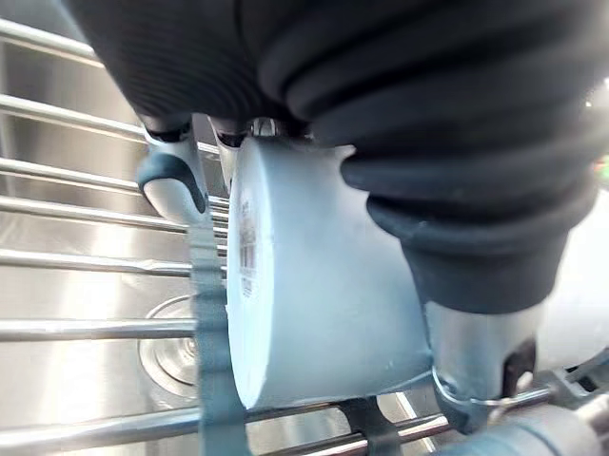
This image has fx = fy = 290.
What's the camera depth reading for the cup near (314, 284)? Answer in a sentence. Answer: It's 7.7 cm away.
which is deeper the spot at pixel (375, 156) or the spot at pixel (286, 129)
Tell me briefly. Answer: Looks like the spot at pixel (286, 129).
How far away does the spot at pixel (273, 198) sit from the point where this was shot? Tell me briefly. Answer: 8.0 cm from the camera.
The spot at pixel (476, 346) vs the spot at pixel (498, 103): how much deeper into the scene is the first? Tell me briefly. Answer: 2.6 cm, approximately.
